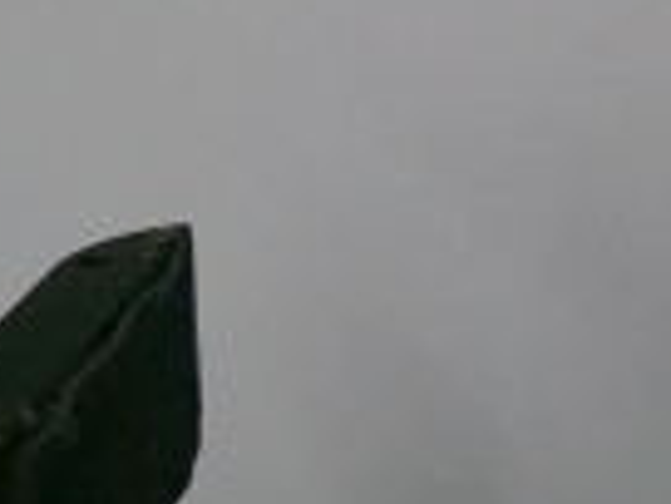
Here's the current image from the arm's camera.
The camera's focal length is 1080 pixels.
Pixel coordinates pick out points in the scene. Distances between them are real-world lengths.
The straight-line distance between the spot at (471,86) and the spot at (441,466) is 8 centimetres.
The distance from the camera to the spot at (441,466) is 17 centimetres.
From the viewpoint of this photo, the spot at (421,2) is 23 centimetres away.
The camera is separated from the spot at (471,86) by 21 centimetres.
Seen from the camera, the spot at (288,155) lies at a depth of 21 centimetres.
